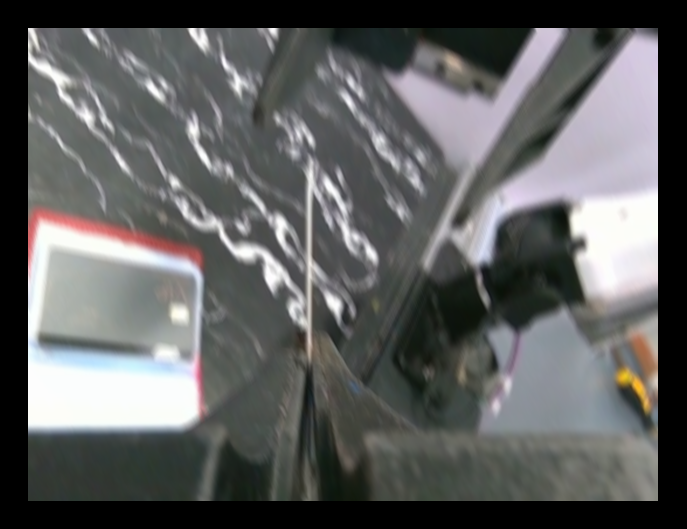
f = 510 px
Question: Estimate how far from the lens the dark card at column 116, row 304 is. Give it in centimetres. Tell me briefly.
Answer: 27.8 centimetres or so.

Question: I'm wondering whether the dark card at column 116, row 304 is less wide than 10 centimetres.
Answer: yes

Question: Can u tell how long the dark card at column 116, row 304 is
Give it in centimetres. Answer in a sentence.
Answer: It measures roughly 8.3 centimetres.

